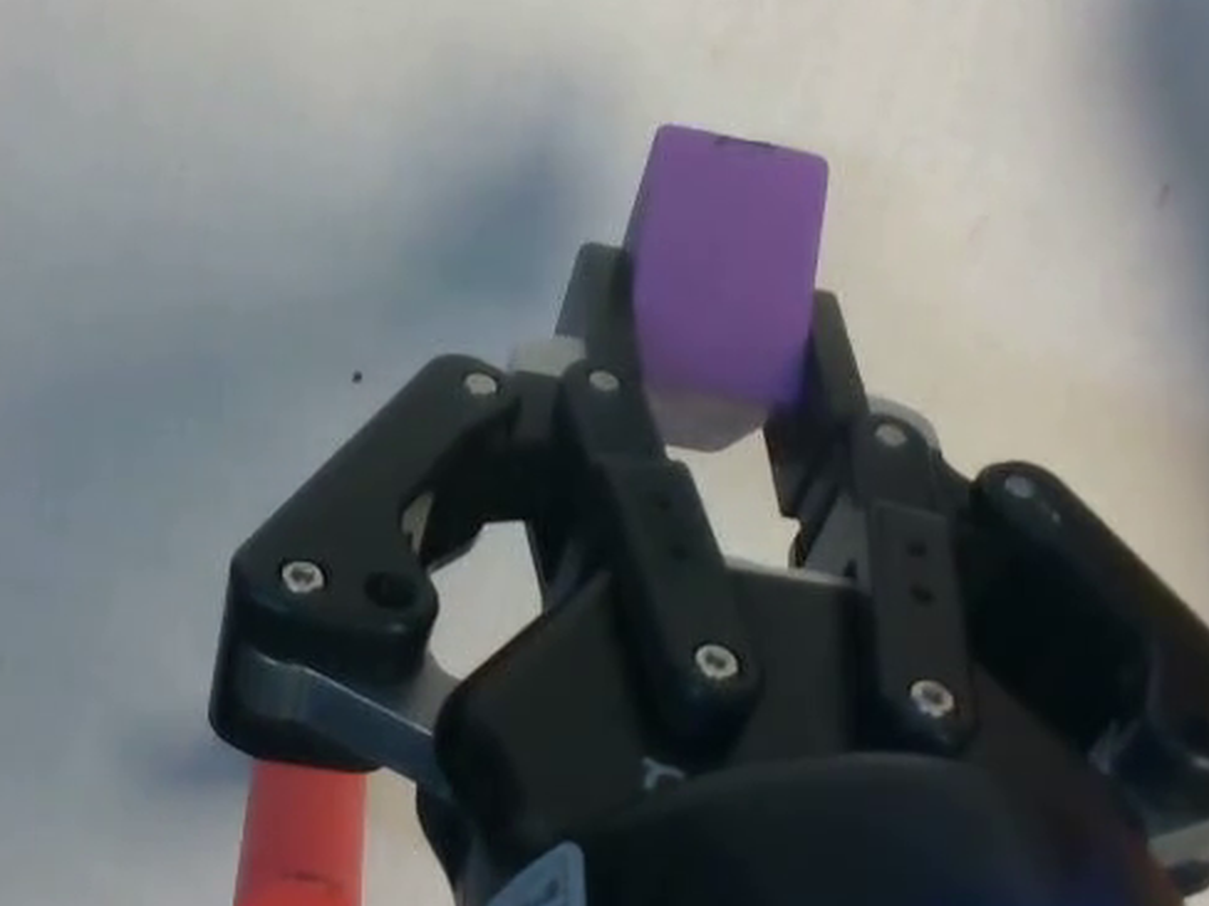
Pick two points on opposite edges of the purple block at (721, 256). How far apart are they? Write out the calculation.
Actual span ≈ 3.9 cm
Endpoints: (703, 400), (736, 139)
Span in pixels = sqrt((736 - 703)^2 + (400 - 139)^2) = 263 px
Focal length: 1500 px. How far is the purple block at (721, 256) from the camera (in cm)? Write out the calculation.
Depth = focal length * actual span / span in pixels = 1500 * 3.9 / 263 = 22.2 cm
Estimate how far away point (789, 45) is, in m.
0.28
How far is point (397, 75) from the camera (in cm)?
28.4
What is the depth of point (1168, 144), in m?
0.29
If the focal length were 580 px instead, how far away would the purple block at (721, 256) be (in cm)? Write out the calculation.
Depth = focal length * actual span / span in pixels = 580 * 3.9 / 263 = 8.6 cm
